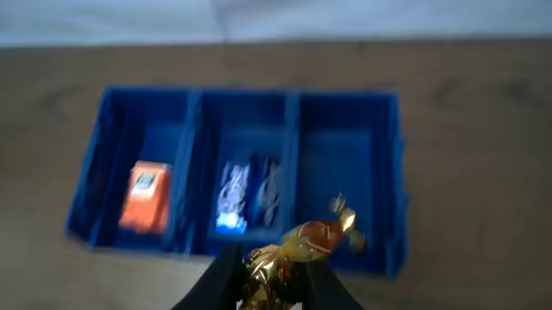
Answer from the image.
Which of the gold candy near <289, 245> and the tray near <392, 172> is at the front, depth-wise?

The gold candy

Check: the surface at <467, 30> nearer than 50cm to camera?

Yes

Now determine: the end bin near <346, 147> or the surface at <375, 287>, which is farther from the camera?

The end bin near <346, 147>

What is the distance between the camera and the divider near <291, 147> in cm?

25.9cm

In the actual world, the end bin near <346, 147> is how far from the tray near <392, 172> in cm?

9.3cm

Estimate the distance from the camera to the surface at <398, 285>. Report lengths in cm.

28.9cm

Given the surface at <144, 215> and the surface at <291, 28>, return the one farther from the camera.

The surface at <291, 28>

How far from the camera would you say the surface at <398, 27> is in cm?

35.8cm

